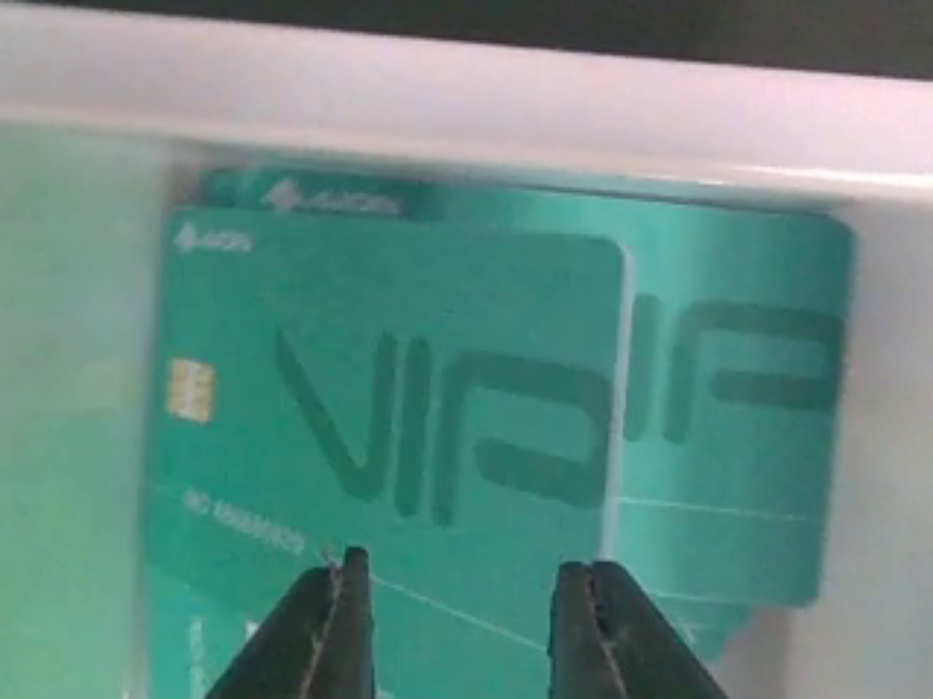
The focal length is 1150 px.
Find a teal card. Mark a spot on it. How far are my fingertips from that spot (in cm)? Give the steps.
Where the fingertips would meet: at (463, 624), depth ≈ 9.6 cm
Teal card: at (393, 390), depth ≈ 15.4 cm
Forward = object depth - fingertip depth = 15.4 - 9.6 = 5.8 cm
Right of the fingertips ≈ -0.8 cm
Down from the fingertips ≈ -1.1 cm
Total distance = sqrt(forward^2 + right^2 + down^2) = sqrt(5.8^2 + (-0.8)^2 + (-1.1)^2) = 6.0 cm
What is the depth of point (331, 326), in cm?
15.4
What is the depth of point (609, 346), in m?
0.15
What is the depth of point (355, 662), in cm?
8.8
